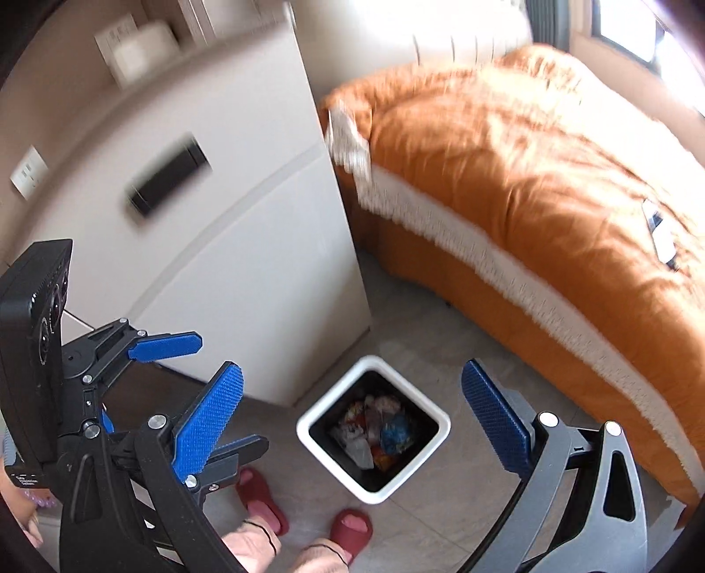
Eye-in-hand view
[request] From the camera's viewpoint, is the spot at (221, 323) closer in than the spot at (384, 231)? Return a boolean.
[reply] True
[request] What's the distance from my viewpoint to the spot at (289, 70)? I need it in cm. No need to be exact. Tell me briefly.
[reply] About 19 cm.
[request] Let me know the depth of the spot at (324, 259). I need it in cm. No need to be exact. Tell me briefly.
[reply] Looks like 42 cm.
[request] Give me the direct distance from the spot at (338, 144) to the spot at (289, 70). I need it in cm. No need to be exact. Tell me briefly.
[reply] 28 cm
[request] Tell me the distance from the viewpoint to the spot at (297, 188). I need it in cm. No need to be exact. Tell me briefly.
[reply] Looks like 30 cm.
